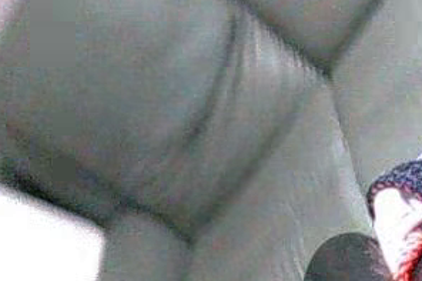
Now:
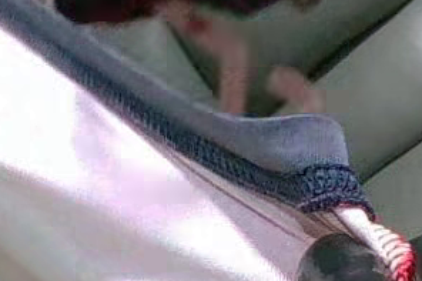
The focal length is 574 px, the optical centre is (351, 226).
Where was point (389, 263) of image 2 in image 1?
on the gripper
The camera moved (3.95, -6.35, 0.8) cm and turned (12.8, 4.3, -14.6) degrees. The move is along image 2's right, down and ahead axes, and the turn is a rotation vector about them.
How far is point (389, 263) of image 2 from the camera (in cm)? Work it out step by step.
Match in image 1: it moves with the camera, so can't triangulate
Depth by eye ≈ 8.7 cm
